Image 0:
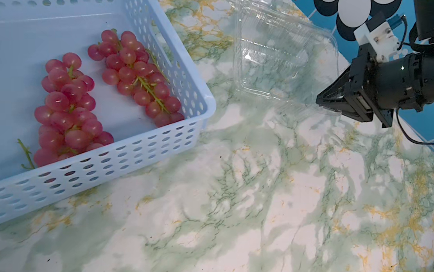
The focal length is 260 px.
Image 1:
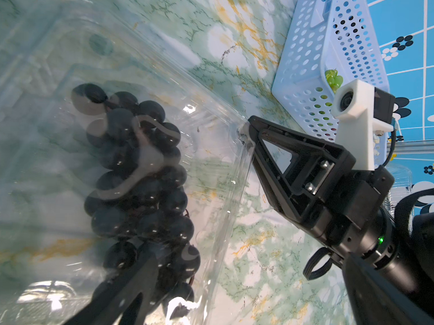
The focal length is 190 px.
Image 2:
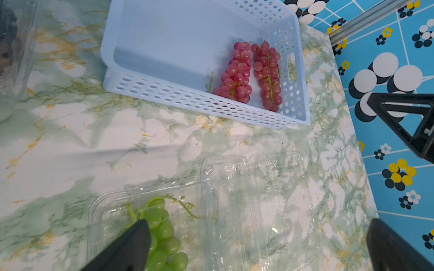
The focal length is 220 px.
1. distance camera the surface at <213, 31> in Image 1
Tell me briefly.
210mm from the camera.
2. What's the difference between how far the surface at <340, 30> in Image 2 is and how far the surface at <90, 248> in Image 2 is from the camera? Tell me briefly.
453mm farther.
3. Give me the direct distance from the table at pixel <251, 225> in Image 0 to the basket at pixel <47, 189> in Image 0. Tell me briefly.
It's about 212mm.
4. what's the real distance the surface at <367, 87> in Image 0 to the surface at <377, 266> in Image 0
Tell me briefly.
Around 242mm.
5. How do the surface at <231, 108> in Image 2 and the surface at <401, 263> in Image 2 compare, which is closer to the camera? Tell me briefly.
It looks like the surface at <401, 263> in Image 2 is nearer.
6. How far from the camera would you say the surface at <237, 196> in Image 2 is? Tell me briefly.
385mm from the camera.
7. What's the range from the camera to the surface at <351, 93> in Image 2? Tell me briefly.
That's 745mm.
